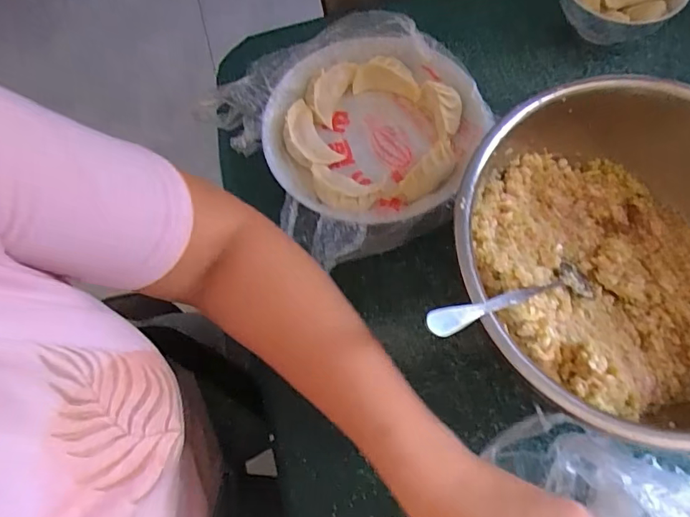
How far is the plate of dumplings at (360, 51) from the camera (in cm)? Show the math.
Endpoints: (261, 124), (494, 124)
Real span ≈ 21.1 cm
Apparent span = 494 - 261 = 233 px
Focal length ≈ 500 px
Depth = focal length * real span / apparent span = 500 * 21.1 / 233 = 45.3 cm
